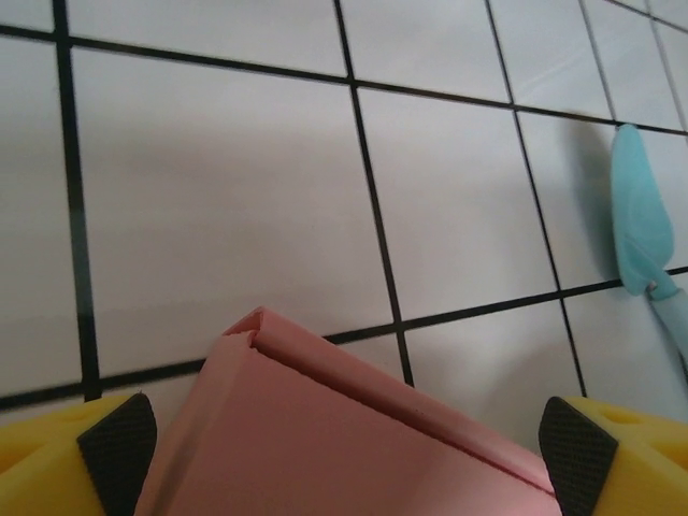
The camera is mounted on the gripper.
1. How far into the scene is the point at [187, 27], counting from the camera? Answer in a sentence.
In this image, the depth of the point at [187, 27] is roughly 14.3 cm.
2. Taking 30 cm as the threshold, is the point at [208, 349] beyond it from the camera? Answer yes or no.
no
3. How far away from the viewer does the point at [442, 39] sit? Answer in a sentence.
The distance between the lens and the point at [442, 39] is 20.6 cm.
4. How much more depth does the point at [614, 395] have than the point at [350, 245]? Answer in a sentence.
In this image, the point at [614, 395] is behind the point at [350, 245] by roughly 5.6 cm.
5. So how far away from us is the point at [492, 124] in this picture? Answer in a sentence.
The distance from the camera to the point at [492, 124] comes out to 21.1 cm.
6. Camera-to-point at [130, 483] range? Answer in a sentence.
The distance from the camera to the point at [130, 483] is 8.6 cm.
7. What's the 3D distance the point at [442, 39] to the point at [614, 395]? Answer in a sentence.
The point at [442, 39] and the point at [614, 395] are 19.7 cm apart.
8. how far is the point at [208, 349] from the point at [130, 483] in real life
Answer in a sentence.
The real-world distance between the point at [130, 483] and the point at [208, 349] is approximately 4.4 cm.
